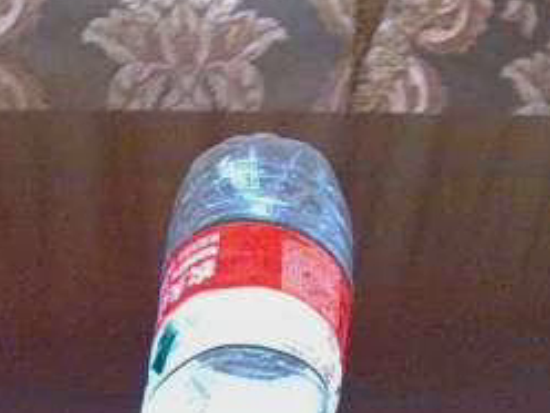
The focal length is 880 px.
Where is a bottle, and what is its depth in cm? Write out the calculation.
Location: (253, 294)
Opposite edges: (155, 333), (342, 360)
Span in the image = √((342 − 155)² + (360 − 333)²) = 189 px
Actual span ≈ 5.1 cm
Depth = focal length × actual span / span in the image = 880 × 5.1 / 189 = 23.7 cm
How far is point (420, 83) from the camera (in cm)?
140.9
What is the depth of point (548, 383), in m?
0.314
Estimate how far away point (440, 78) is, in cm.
140.1
